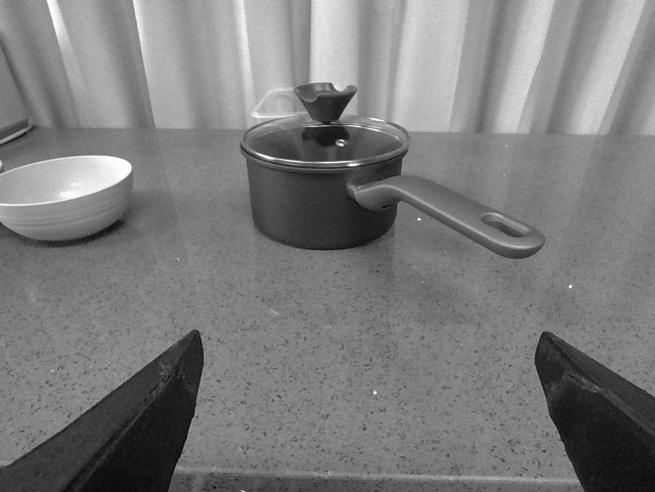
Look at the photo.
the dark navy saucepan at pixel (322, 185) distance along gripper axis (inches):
10.2
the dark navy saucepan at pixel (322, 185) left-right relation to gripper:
left
